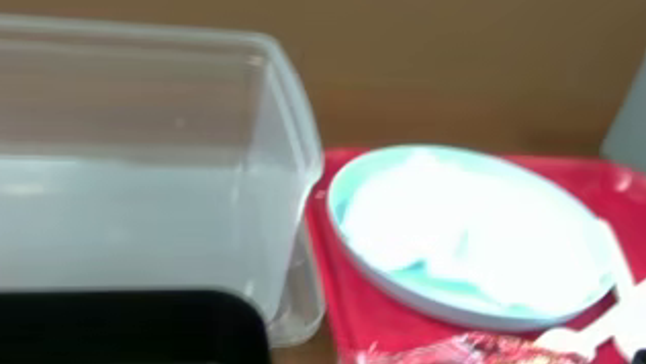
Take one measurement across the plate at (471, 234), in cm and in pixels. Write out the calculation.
Physical size ≈ 18.3 cm
Edge pixels: (331, 192), (614, 287)
Size in pixels = √((614 - 331)² + (287 - 192)²) = 299 px
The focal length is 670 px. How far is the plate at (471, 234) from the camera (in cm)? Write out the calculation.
Depth = focal length × physical size / size in pixels = 670 × 18.3 / 299 = 41.0 cm
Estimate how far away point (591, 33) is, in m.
0.678
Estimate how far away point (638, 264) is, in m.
0.445
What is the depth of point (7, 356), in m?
0.300
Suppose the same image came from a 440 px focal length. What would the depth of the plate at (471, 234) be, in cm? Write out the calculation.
Depth = focal length × physical size / size in pixels = 440 × 18.3 / 299 = 26.9 cm
